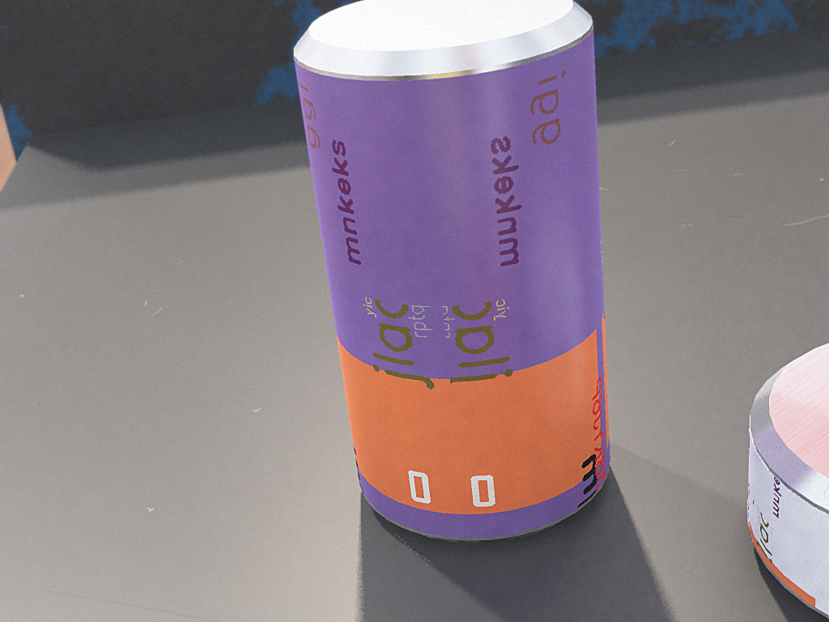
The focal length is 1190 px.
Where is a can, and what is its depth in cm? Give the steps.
Pixel: (463, 256)
Opposite edges: (327, 275), (602, 264)
Size in pixels = sqrt((602 - 327)^2 + (275 - 264)^2) = 275 px
Physical size ≈ 6.3 cm
Depth = focal length * physical size / size in pixels = 1190 * 6.3 / 275 = 27.3 cm
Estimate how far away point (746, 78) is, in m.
0.600
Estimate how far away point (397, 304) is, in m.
0.261
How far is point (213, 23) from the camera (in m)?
0.631
